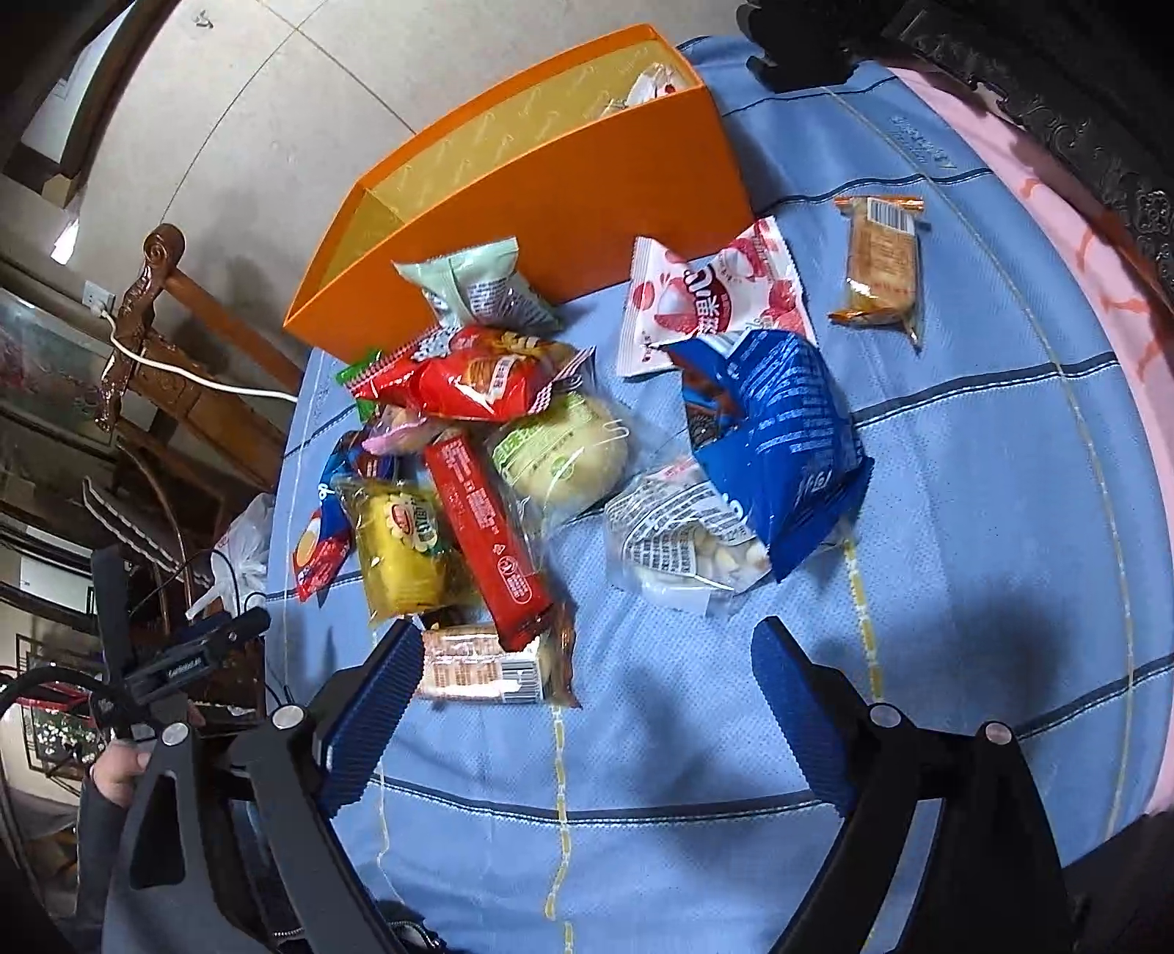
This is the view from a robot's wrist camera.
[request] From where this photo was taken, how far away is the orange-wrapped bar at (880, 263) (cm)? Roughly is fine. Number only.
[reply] 17
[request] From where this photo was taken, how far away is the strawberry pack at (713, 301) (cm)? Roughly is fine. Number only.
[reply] 22
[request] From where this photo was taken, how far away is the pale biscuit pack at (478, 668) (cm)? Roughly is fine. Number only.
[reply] 21
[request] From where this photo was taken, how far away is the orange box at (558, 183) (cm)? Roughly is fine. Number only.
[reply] 20
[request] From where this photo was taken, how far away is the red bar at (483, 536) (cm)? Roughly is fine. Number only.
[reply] 22
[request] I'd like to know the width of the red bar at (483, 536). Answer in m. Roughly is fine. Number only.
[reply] 0.03
